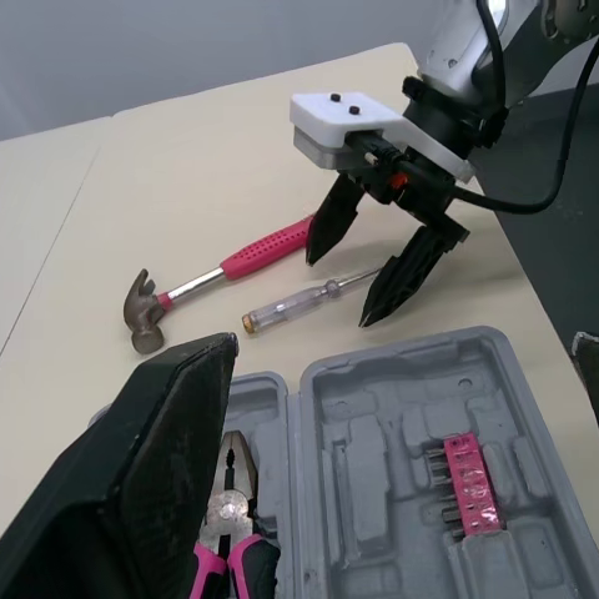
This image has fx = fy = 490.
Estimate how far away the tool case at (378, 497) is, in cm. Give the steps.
True span: about 14.4 cm
Edge pixels: (259, 523), (558, 459)
Span in pixels = sqrt((558 - 259)^2 + (523 - 459)^2) = 306 px
Distance from the camera = focal length * true span / span in pixels = 490 * 14.4 / 306 = 23.1 cm
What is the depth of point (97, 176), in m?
0.53
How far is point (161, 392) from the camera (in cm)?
6.9
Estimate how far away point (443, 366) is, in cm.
28.2
